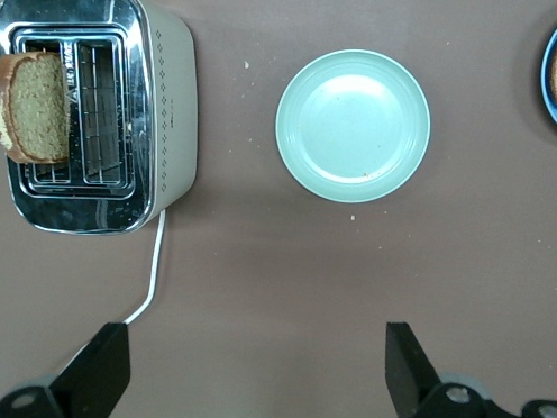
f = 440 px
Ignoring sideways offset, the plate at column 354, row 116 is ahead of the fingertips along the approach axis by 16.7 inches.
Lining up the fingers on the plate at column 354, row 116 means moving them 3.9 inches to the right and 3.6 inches up.
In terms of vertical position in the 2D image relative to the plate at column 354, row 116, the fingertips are further down.
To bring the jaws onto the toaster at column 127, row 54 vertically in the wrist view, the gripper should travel 5.8 inches up.
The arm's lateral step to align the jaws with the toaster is 5.5 inches to the left.
